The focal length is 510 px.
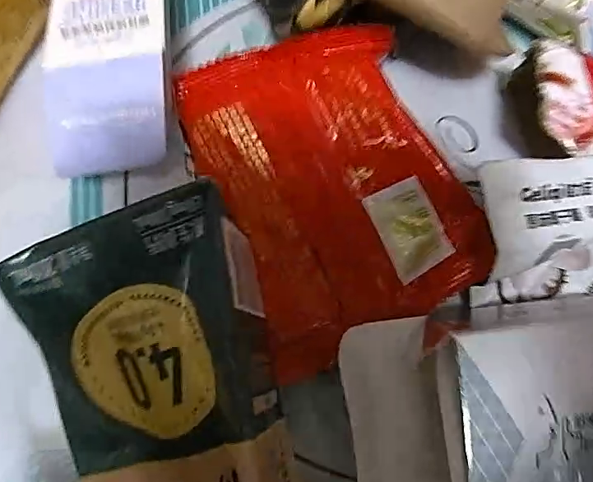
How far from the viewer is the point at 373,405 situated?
0.11 m

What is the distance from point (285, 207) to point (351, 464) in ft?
0.23

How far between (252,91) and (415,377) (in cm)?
8.6

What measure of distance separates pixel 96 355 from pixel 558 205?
11.2 centimetres

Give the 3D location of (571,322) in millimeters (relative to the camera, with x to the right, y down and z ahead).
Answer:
(73, 17, 119)

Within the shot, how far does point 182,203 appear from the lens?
0.09m

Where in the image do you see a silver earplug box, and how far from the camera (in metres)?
(567, 414), 0.115 metres

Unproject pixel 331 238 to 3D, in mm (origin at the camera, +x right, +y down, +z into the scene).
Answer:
(8, -1, 126)

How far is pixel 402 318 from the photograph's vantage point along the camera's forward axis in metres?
0.12

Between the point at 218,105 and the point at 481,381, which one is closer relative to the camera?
the point at 481,381

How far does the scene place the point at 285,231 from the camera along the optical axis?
0.411ft

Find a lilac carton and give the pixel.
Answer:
[110,51]

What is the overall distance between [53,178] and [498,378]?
137mm

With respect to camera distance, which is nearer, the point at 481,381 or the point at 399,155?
the point at 481,381

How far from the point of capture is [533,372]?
11.5 cm

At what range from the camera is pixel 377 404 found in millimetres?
111

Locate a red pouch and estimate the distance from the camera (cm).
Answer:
[320, 183], 13.0 cm

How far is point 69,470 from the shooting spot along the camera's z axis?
0.380 feet

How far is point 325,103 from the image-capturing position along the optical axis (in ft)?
0.45

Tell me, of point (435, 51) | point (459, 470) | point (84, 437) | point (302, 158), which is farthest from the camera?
point (435, 51)
